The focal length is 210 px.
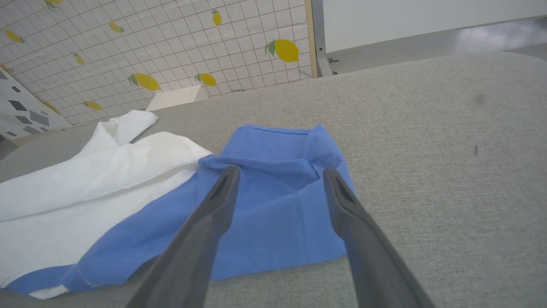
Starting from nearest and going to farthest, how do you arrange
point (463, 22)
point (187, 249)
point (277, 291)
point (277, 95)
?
1. point (187, 249)
2. point (277, 291)
3. point (277, 95)
4. point (463, 22)

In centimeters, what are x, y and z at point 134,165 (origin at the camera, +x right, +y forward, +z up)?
(-16.5, 24.6, -1.5)

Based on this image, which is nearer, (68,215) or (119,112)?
(68,215)

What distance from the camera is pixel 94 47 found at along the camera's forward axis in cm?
72.8

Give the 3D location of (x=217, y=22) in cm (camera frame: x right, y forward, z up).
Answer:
(-17.8, 65.9, 41.7)

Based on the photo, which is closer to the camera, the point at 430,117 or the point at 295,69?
the point at 430,117

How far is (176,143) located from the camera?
268 mm

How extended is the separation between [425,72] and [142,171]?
382 mm

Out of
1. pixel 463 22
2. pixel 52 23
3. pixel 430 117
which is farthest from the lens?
pixel 463 22

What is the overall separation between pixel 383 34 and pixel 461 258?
93.6cm

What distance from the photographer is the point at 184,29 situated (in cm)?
67.9

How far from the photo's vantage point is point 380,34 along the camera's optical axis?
2.723 ft

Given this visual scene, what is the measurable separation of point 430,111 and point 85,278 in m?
0.36

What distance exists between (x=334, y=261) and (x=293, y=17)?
69.4cm

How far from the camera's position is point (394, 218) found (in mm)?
162

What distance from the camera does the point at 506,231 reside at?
14.1 centimetres

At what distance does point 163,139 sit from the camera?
277mm

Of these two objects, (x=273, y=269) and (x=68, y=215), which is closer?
(x=273, y=269)

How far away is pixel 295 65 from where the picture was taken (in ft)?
2.47

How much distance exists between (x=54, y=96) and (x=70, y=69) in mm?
208

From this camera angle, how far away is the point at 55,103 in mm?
922

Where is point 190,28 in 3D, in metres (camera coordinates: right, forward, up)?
(-0.274, 0.676, 0.408)

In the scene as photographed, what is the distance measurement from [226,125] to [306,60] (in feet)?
1.86
